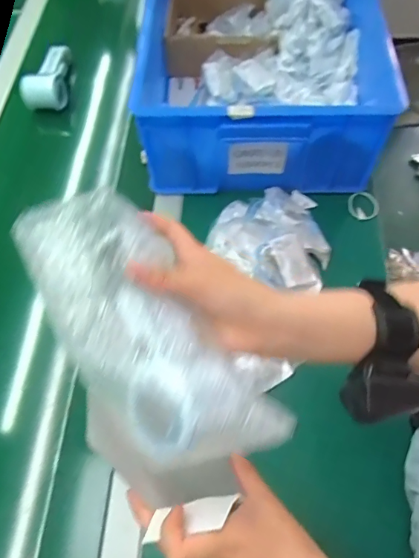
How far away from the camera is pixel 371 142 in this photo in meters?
0.57

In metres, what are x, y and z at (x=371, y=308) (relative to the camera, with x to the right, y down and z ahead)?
(0.116, 0.021, 0.312)

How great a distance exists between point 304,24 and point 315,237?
1.209 feet

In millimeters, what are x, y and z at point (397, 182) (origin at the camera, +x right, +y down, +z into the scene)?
(690, -353, 1599)

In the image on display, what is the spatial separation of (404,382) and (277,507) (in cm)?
13.1

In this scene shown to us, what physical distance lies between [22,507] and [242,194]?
77.7 centimetres

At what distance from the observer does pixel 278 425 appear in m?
0.26

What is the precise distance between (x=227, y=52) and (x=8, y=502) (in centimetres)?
96.9

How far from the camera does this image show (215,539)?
28.1 centimetres

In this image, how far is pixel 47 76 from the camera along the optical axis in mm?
754

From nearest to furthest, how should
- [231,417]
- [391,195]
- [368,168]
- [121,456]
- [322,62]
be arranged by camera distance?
[231,417]
[121,456]
[368,168]
[322,62]
[391,195]

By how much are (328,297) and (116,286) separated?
15.1 centimetres

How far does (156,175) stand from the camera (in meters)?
0.64

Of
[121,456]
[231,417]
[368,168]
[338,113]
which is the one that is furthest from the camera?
[368,168]

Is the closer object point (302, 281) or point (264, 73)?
point (302, 281)

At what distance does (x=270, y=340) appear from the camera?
304mm

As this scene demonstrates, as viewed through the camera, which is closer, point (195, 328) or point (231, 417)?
point (231, 417)

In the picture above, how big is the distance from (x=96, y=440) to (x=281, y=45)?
2.230 feet

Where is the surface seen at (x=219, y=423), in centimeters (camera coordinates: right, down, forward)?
(0.6, 8.7, 26.2)

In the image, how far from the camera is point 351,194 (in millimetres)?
680

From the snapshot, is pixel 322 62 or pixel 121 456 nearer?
pixel 121 456

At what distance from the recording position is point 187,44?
0.74 meters

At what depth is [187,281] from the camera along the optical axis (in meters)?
0.30
